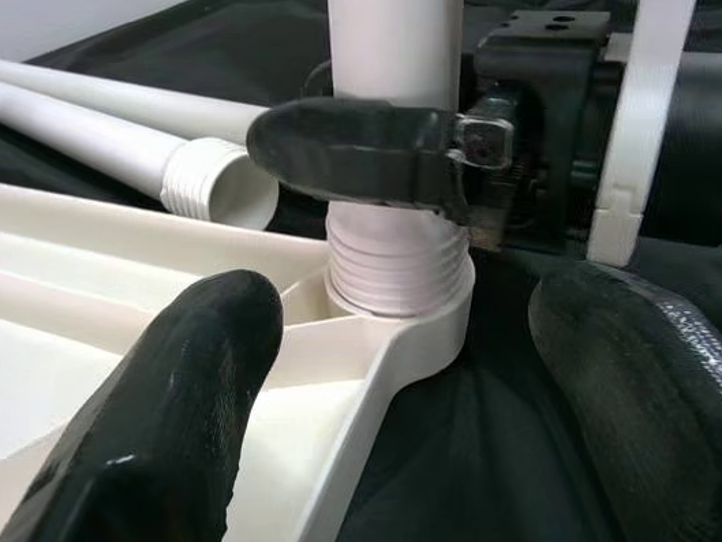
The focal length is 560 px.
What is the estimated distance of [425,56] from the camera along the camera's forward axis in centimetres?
13.3

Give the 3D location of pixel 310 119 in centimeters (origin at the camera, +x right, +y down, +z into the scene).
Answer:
(-1.2, -3.6, 13.0)

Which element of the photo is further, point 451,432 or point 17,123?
point 17,123

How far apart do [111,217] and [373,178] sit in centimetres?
13.8

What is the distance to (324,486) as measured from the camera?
0.429ft

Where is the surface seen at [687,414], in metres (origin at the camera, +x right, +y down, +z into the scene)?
(0.036, 0.016, 0.061)

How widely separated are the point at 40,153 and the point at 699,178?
33.2 cm

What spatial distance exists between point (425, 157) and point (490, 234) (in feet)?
0.097

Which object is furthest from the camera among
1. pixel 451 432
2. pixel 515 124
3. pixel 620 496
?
pixel 451 432

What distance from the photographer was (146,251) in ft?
0.718

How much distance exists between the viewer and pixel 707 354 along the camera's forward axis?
0.064 metres

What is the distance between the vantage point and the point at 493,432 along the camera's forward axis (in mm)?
168

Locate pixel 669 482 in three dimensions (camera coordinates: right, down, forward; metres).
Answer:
(0.035, 0.024, 0.062)

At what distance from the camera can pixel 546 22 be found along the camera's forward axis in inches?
5.21

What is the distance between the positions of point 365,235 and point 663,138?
0.079 m

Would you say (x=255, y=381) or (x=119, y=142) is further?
(x=119, y=142)

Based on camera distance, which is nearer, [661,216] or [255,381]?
[255,381]

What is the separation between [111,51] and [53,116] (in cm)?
20.3

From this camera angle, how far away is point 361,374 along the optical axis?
174 mm

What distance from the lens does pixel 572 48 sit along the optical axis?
11.9cm

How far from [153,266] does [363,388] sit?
0.111 meters

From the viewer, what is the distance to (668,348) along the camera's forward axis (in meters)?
0.066

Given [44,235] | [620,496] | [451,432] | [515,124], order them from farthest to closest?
1. [44,235]
2. [451,432]
3. [515,124]
4. [620,496]
